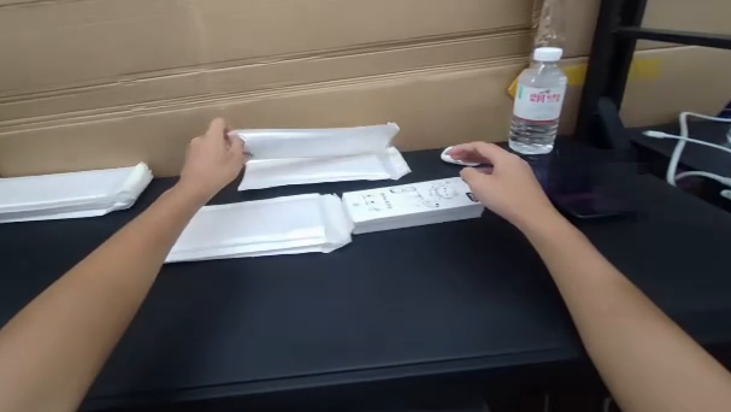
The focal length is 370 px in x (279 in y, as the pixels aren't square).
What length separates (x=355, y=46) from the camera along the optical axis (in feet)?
1.669

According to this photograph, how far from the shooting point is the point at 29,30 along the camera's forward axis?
0.392 m

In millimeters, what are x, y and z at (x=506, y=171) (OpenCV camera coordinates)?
(139, -48, 405)

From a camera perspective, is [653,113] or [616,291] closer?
[616,291]

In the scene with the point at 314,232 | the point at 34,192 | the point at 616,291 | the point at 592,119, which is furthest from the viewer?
the point at 592,119

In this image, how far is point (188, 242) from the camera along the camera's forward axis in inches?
17.33

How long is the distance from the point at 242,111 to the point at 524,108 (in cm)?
43.2

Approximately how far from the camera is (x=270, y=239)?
1.470 feet

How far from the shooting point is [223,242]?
441 millimetres

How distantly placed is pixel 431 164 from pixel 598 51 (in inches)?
13.29

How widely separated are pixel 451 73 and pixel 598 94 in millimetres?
238

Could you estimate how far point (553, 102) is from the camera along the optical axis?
55.0 centimetres

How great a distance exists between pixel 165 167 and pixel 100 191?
0.343 feet

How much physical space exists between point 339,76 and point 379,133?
0.133 m

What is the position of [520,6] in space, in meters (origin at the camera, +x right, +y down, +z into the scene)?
(0.240, -0.384, 0.505)

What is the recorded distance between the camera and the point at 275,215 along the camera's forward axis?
471mm

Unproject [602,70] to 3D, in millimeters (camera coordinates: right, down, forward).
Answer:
(366, -271, 577)

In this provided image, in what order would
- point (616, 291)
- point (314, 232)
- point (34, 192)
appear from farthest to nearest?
1. point (34, 192)
2. point (314, 232)
3. point (616, 291)

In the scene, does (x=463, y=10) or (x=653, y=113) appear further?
(x=653, y=113)

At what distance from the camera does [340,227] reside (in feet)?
1.505

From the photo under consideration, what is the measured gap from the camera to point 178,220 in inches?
14.03

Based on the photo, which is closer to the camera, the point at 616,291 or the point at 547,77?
the point at 616,291

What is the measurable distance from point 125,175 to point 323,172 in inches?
12.34
